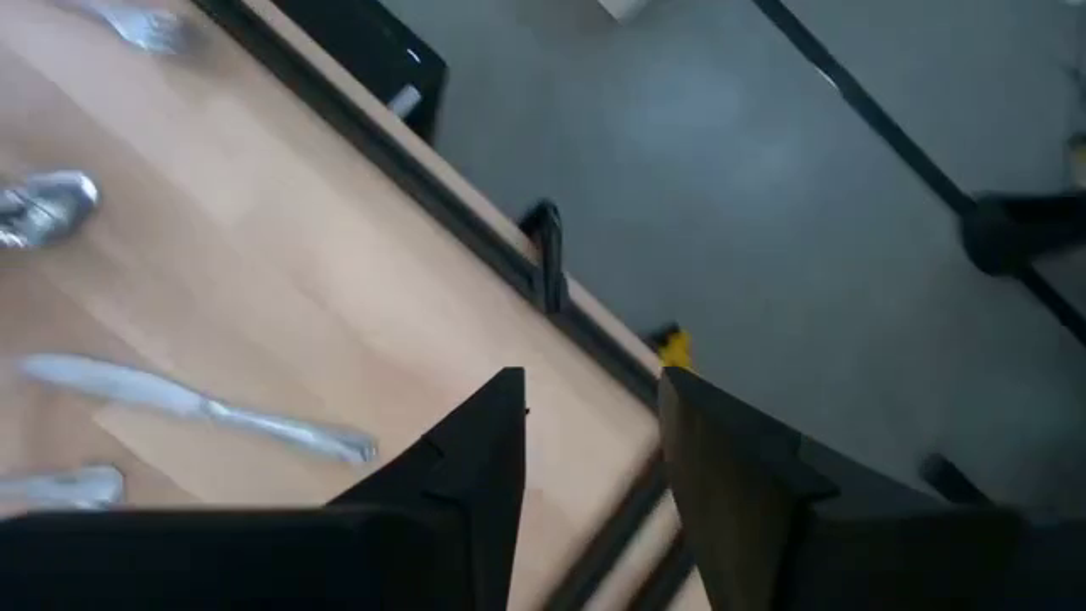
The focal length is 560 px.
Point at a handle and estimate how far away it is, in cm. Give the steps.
Location: (345, 443)
Edges: (210, 416), (375, 451)
Size in pixels = sqrt((375 - 210)**2 + (451 - 416)**2) = 169 px
True size ~ 10.8 cm
Distance from the camera = focal length * true size / size in pixels = 560 * 10.8 / 169 = 35.8 cm
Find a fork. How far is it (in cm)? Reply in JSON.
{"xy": [153, 28], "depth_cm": 36.6}
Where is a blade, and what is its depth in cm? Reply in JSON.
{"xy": [85, 374], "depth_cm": 34.3}
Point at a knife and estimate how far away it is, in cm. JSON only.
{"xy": [126, 384], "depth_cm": 34.9}
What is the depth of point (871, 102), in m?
1.570
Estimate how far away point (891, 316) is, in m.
1.521
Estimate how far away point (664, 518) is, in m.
0.431
